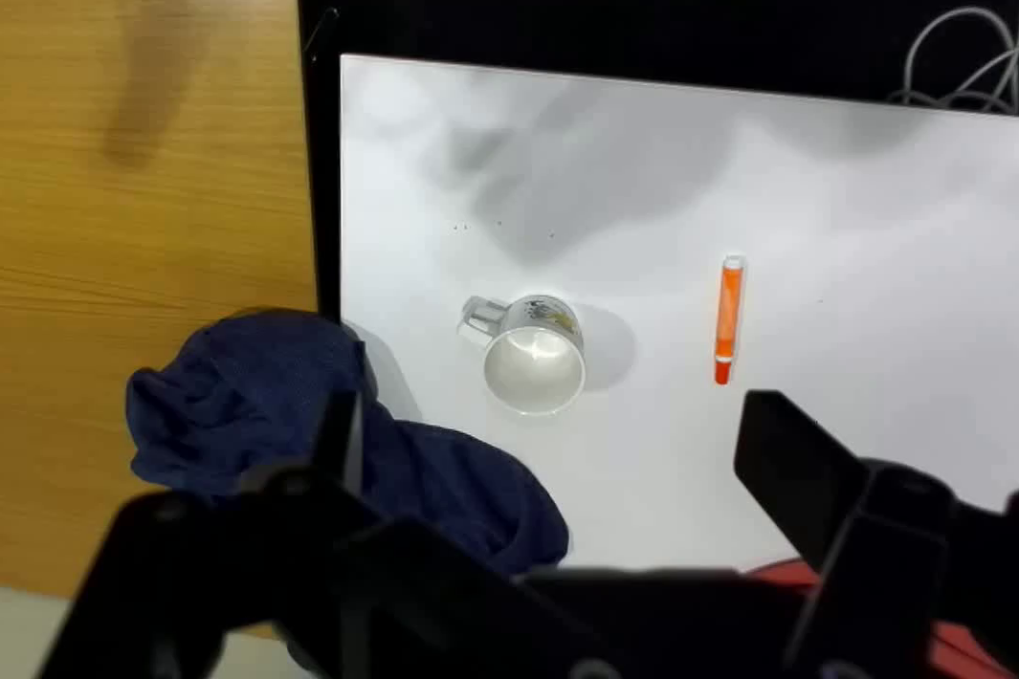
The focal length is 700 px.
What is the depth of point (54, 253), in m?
0.809
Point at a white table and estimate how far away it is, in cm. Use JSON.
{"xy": [897, 306], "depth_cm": 63.0}
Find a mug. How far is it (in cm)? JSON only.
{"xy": [537, 362], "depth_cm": 71.1}
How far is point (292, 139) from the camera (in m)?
0.679
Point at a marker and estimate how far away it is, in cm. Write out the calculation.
Location: (729, 317)
Endpoints: (722, 385), (734, 255)
Size in pixels = sqrt((734 - 722)^2 + (385 - 255)^2) = 131 px
Physical size: about 13.0 cm
Depth = focal length * physical size / size in pixels = 700 * 13.0 / 131 = 69.5 cm
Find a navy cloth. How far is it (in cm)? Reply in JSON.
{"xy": [246, 391], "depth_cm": 69.9}
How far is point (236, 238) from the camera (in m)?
0.745
